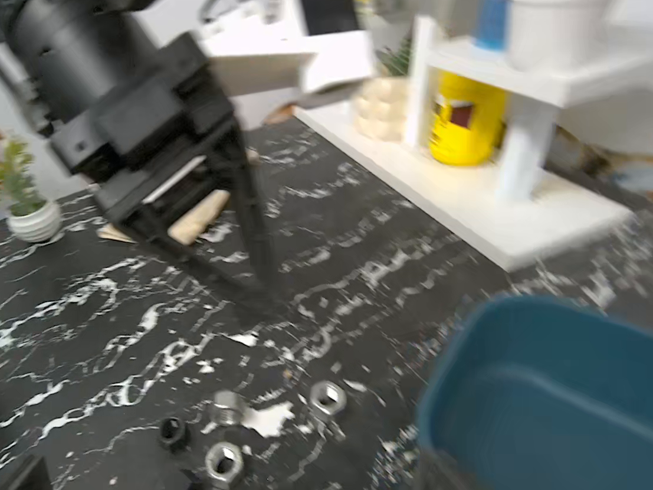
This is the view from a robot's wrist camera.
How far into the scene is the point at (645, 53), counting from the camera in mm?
approx. 371 mm

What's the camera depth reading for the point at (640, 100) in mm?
approx. 532 mm

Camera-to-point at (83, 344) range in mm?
approx. 331 mm

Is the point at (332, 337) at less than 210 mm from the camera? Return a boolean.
false

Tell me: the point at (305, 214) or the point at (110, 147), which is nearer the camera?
the point at (110, 147)

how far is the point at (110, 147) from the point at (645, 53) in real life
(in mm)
approx. 406 mm

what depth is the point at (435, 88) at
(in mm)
approx. 539 mm

